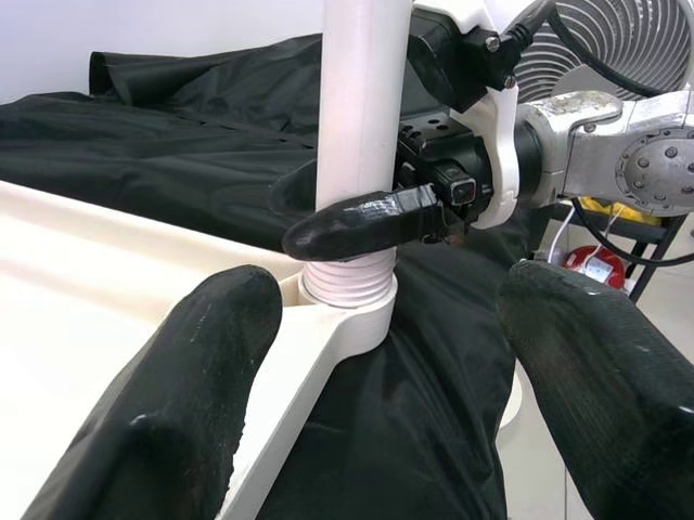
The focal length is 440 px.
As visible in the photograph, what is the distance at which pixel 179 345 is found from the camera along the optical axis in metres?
0.064

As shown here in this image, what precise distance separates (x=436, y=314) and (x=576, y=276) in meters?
0.202

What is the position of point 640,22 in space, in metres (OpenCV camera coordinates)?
(0.298, -0.245, 0.467)

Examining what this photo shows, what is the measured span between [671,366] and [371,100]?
163 millimetres

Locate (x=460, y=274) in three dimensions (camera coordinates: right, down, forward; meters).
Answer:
(0.074, 0.013, 0.313)

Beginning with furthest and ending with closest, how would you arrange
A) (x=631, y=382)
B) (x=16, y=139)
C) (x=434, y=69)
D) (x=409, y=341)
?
(x=16, y=139) → (x=409, y=341) → (x=434, y=69) → (x=631, y=382)

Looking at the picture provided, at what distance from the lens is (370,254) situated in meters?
0.213

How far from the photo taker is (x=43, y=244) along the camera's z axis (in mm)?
260

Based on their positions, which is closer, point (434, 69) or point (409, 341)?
point (434, 69)

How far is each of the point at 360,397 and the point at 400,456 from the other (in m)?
0.035

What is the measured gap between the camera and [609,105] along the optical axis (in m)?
0.241

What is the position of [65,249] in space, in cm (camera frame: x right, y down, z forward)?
(-17.1, -0.4, 26.0)

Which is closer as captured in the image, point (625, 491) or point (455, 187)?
point (625, 491)

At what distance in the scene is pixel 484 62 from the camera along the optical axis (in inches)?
7.35

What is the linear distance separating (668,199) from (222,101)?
460 mm

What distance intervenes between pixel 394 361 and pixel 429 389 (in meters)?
0.024

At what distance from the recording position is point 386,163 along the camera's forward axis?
8.39 inches

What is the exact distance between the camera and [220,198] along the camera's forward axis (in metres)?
0.338

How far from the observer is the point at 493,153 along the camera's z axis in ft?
0.714

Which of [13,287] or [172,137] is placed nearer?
[13,287]

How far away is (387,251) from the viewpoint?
231mm

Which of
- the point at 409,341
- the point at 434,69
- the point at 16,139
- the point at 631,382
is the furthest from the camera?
the point at 16,139

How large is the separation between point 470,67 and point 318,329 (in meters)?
0.140
